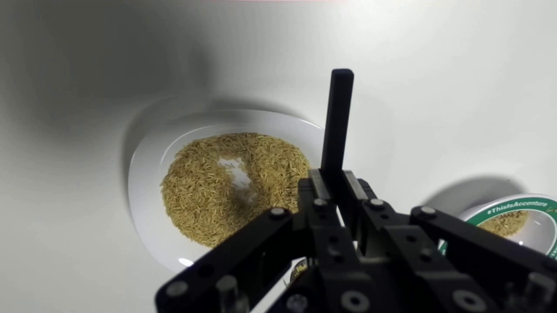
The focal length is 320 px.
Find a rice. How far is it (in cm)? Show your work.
Position in the image: (200, 196)
Endpoints: (165, 210), (301, 151)
Size in pixels = sqrt((301 - 165)**2 + (210 - 151)**2) = 148 px
True size ~ 15.4 cm
Depth = focal length * true size / size in pixels = 320 * 15.4 / 148 = 33.3 cm
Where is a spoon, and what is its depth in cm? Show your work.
Position in the image: (339, 117)
Endpoints: (325, 126), (347, 128)
Size in pixels = sqrt((347 - 325)**2 + (128 - 126)**2) = 22 px
True size ~ 1.1 cm
Depth = focal length * true size / size in pixels = 320 * 1.1 / 22 = 16.0 cm
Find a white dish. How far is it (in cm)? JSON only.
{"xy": [145, 204], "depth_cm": 31.8}
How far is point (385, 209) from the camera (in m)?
0.13
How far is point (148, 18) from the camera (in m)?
0.26
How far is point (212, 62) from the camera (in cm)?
27.8
